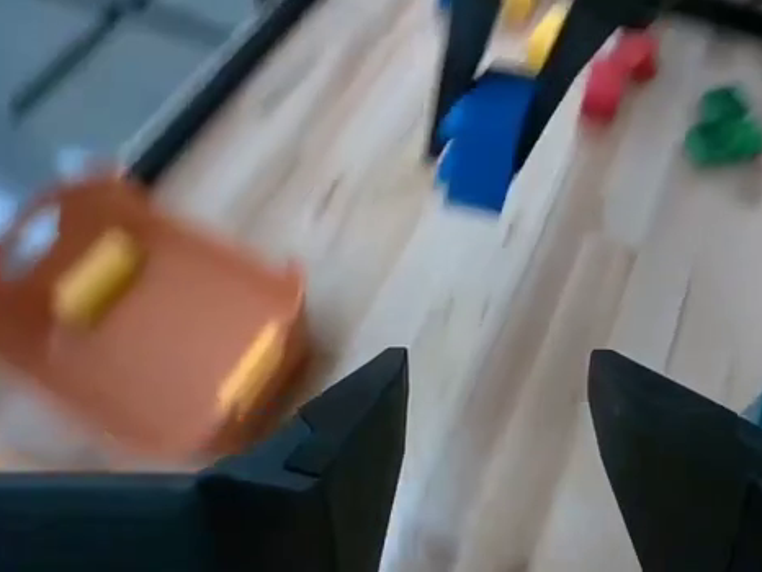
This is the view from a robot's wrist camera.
<question>With the gripper at the image centre, which of its sides is more likely to bump the orange plastic bin at (134, 373), right or left?</question>
<answer>Left.</answer>
<question>Under the rule 'ignore the blue block at (479, 128) unless it is the nearer of it and the yellow block at (95, 280) to the lens', is the blue block at (479, 128) ignored?</question>
<answer>No.</answer>
<question>Put a dot at the midpoint of the yellow block at (95, 280) and the blue block at (479, 128): is the blue block at (479, 128) to the dot's left or right?</question>
<answer>Right.</answer>
<question>When passing the blue block at (479, 128) over to the yellow block at (95, 280), does the object travel rightward in the photo?</question>
<answer>No.</answer>
